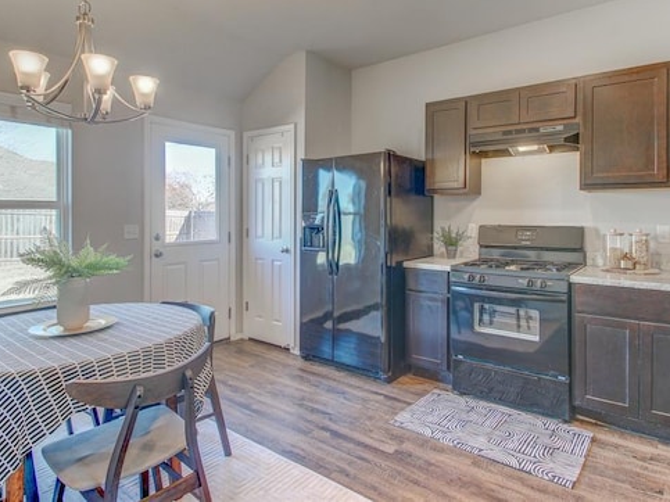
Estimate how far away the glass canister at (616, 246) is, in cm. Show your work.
Edges: (615, 229), (615, 269)
Physical span ≈ 27.2 cm
Span in the image = 269 - 229 = 40 px
Focal length ≈ 430 px
Depth = focal length · physical span / span in the image = 430 · 27.2 / 40 = 292.4 cm
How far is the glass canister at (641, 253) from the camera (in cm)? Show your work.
Edges: (640, 230), (641, 270)
Physical span ≈ 27.0 cm
Span in the image = √((641 - 640)² + (270 - 230)²) = 40 px
Depth = focal length · physical span / span in the image = 430 · 27.0 / 40 = 290.2 cm
